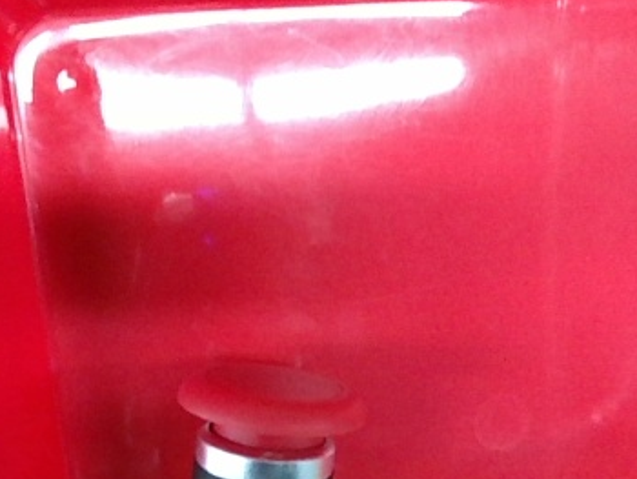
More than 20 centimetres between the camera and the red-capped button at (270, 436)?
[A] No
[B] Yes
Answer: A
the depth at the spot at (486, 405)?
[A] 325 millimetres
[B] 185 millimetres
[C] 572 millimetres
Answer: B
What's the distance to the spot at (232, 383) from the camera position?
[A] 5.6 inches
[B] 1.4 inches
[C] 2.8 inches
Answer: A
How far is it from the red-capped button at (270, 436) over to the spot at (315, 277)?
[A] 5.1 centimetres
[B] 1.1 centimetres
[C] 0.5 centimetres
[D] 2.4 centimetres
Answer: A
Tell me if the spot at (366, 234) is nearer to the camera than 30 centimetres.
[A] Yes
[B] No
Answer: A
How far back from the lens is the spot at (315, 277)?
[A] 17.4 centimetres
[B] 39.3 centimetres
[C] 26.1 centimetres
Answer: A
